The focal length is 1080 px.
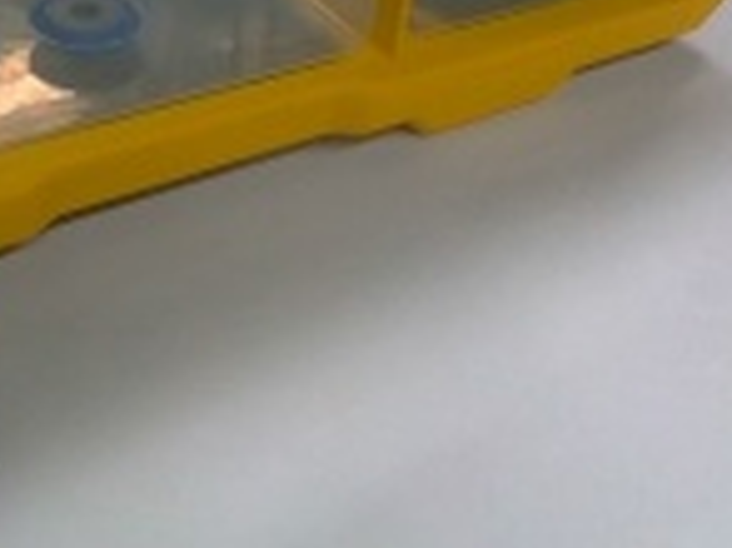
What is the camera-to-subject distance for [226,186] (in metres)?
0.279

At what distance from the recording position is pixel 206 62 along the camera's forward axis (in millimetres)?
260

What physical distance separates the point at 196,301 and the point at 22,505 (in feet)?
0.205

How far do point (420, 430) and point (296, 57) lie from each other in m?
0.104

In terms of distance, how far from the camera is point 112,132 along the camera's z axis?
0.823ft

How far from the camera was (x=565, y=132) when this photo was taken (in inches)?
12.63

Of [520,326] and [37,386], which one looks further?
[520,326]

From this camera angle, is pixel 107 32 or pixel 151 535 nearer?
pixel 151 535

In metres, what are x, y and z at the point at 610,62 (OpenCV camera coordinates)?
(0.081, -0.070, 0.354)

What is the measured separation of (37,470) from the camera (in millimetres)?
210

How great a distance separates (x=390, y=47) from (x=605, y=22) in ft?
0.252

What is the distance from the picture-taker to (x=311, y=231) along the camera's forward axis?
27.2 cm

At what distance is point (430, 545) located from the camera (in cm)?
21.3

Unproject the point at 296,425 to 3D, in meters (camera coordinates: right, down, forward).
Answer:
(-0.014, 0.031, 0.228)

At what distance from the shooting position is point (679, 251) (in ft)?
0.945

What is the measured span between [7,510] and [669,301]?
0.163 metres

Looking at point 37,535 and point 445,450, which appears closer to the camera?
point 37,535
